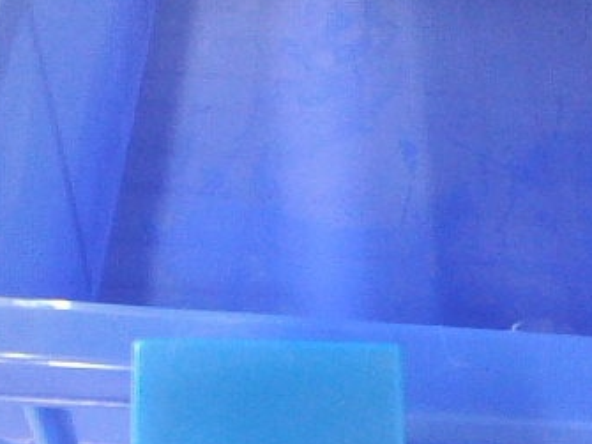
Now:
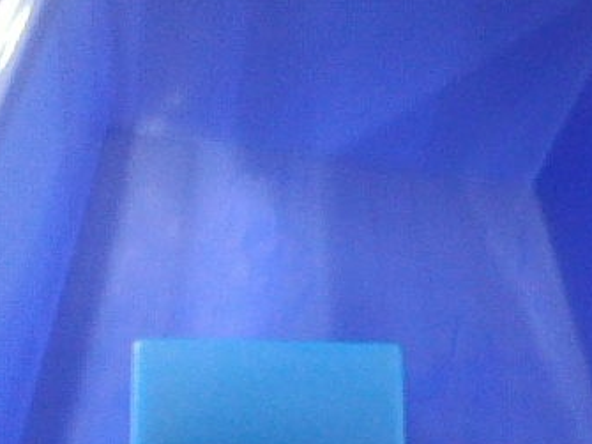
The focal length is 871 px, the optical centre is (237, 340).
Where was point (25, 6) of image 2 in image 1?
out of view
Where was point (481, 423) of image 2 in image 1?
[590, 198]
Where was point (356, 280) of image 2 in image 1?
[449, 63]
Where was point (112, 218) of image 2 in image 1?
[187, 12]
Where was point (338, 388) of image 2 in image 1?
moved
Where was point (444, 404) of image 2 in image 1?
[549, 180]
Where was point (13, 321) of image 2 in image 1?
[97, 87]
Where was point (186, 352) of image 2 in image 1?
moved
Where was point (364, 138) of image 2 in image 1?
out of view
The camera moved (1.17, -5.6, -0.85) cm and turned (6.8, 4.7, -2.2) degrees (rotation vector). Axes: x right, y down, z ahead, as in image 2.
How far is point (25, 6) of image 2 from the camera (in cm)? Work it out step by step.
In image 1: out of view, so can't triangulate
Depth ≈ 38.1 cm
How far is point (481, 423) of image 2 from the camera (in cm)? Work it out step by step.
In image 1: (590, 198)
Lens distortion: small
Corrected for the turn = (590, 198) rotated by (-6.8, -4.7, 2.2) degrees = (509, 317)
Disparity in y = 317 − 423 = -106 px
Pixels from centre = 317 − 340 = -23 px
Depth = (focal length × move down − pixels from centre × move ahead) / disparity = (871 × (-5.6) − (-23) × (-0.85)) / (-106) = (-4877.6 − 19.55) / (-106) = -4897.15 / (-106) = 46.2 cm
